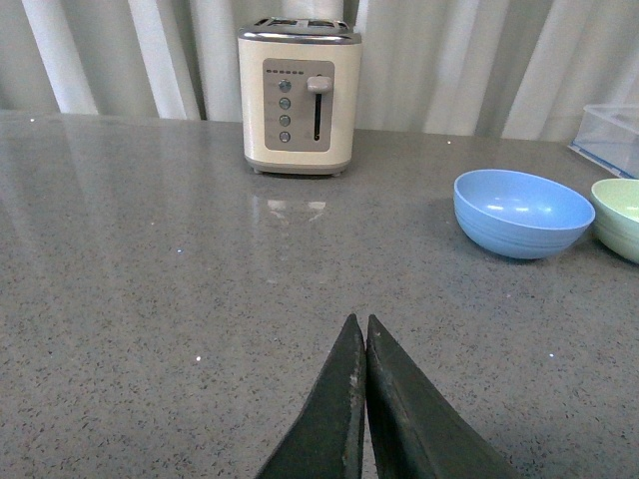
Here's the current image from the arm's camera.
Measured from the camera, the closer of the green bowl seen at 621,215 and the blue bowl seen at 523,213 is the green bowl.
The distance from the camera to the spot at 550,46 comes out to 68 centimetres.
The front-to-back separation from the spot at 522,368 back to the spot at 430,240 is 15 centimetres.
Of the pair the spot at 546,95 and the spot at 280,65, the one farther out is the spot at 546,95.
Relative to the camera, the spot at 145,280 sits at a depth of 37 centimetres.
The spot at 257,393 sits 27 centimetres from the camera.
